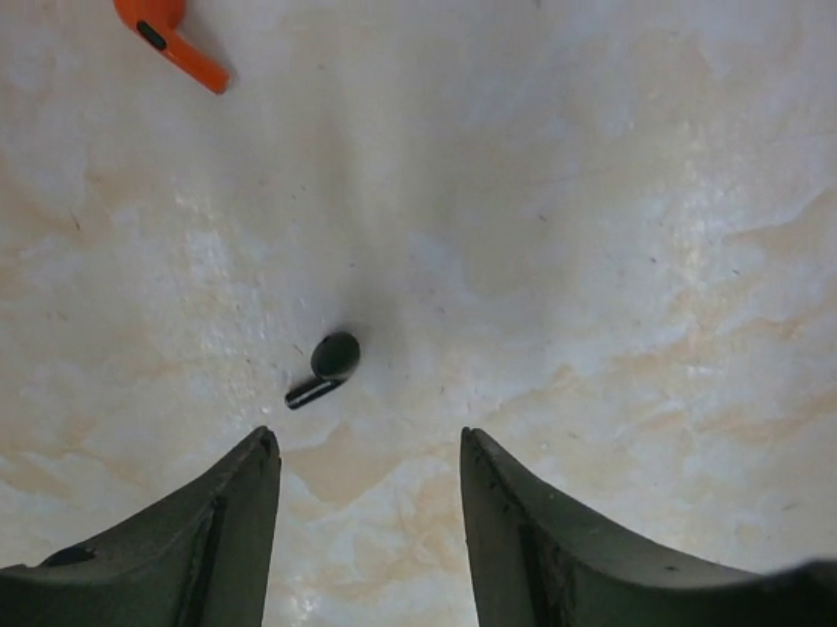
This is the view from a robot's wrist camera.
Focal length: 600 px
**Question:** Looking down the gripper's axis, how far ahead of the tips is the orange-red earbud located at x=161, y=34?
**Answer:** Approximately 7.0cm.

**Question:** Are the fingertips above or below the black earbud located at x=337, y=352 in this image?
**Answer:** Below.

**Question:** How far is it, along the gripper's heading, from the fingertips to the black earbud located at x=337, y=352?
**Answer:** Approximately 3.5cm.

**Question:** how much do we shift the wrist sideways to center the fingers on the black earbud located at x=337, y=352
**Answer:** Left 1.0cm.

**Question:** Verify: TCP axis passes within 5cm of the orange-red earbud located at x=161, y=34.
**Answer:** No.

